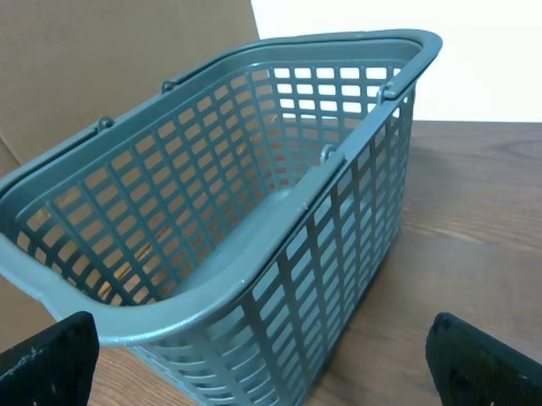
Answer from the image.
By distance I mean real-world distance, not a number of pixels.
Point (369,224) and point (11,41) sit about 18.8 inches from each other.
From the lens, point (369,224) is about 14.5 inches away.
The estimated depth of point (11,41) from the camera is 17.1 inches.
